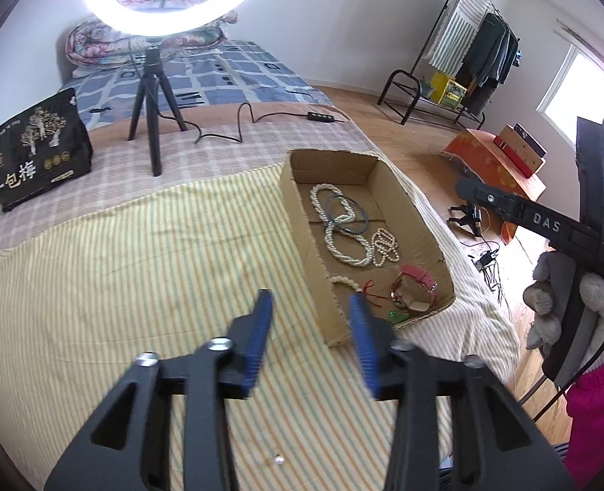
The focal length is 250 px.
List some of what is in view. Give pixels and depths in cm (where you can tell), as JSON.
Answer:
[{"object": "box", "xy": [297, 206], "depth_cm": 28.4}, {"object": "tiny pale bead", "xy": [277, 460]}]

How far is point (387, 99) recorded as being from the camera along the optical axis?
1857 mm

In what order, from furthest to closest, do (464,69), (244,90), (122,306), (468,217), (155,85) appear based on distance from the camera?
(464,69) > (468,217) > (244,90) > (155,85) > (122,306)

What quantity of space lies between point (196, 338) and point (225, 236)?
130 mm

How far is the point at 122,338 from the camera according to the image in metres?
0.194

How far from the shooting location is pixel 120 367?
0.578 ft

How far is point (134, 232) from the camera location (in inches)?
10.33

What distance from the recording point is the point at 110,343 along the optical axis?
0.185 m

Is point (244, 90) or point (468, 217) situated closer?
point (244, 90)

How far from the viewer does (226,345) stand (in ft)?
0.247

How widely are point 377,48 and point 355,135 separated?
1.674 meters

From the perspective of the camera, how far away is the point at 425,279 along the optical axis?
0.260 m

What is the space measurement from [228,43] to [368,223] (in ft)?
4.455

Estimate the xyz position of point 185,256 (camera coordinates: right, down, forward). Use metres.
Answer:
(-0.136, 0.014, 0.268)

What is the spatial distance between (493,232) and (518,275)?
0.301 meters

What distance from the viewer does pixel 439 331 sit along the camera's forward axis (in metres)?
0.293

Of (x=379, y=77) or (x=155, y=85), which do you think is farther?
(x=379, y=77)

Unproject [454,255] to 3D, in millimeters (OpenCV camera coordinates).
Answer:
(274, 20, 390)
